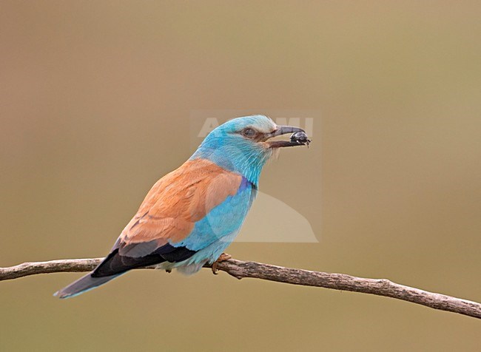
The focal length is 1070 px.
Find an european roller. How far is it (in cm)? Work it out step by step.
Pixel: (195, 204)
Endpoints: (60, 297), (291, 126)
Span in the image = sqrt((291 - 60)^2 + (297 - 126)^2) = 287 px
Real span ≈ 29.0 cm
Distance = focal length * real span / span in the image = 1070 * 29.0 / 287 = 108.1 cm
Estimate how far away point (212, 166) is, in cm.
113.4
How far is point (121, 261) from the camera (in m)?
0.98
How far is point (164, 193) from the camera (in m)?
1.07
